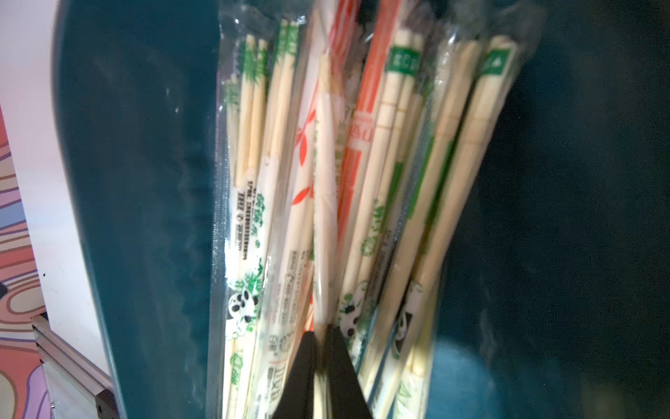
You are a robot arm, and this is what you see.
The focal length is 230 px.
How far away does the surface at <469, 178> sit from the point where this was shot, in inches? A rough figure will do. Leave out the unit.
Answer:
3
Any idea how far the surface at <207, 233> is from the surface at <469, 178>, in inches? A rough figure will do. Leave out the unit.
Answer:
5
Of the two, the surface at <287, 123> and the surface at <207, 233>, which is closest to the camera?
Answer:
surface at <287, 123>
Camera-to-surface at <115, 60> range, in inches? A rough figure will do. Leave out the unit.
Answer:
3
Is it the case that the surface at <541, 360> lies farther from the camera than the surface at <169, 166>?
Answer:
No
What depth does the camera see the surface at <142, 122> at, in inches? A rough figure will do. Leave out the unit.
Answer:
4
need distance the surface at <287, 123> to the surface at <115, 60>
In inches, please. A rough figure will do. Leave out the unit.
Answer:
3
